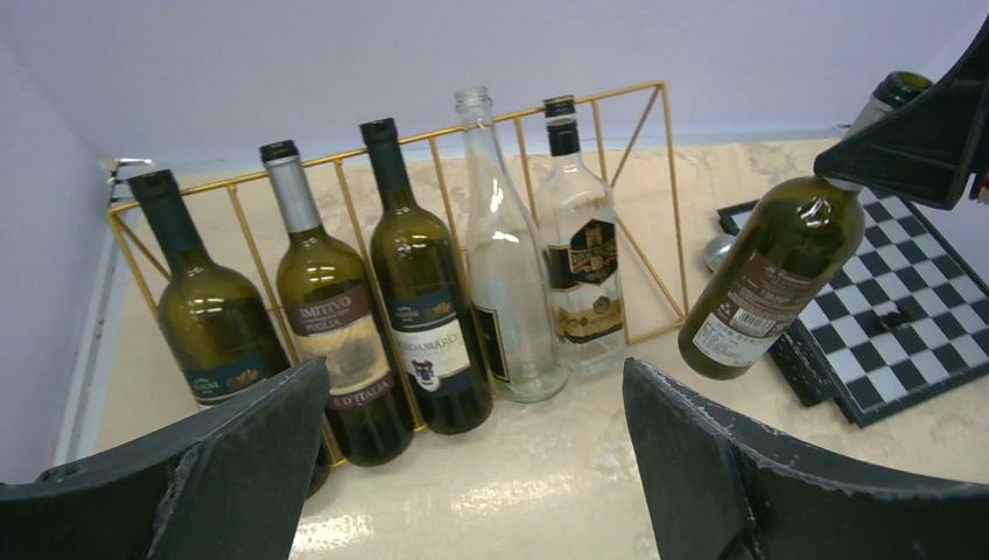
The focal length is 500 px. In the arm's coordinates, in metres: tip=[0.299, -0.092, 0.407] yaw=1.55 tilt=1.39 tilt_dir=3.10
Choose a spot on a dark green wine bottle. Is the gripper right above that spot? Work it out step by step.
Dark green wine bottle: at (770, 274)
Spot straight below the gripper: (444, 519)
Gap right in the picture ≈ 0.225 m
Gap up in the picture ≈ 0.141 m
Picture right, in the arm's axes = (cos(yaw), sin(yaw)) = (cos(1.55), sin(1.55)) = (0.021, 1.000)
Picture up, in the arm's axes = (-sin(yaw), cos(yaw)) = (-1.000, 0.021)
Move = gap right × picture right + gap up × picture up = 0.225 × (0.021, 1.000) + 0.141 × (-1.000, 0.021) = (-0.136, 0.228) m
New position = tip + move = (0.299, -0.092) + (-0.136, 0.228) = (0.163, 0.136) m
Distance to move = √((-0.136)² + 0.228²) = 0.265 m
Lined up (within 0.02 m)? 0.265 ≥ 0.02, so no
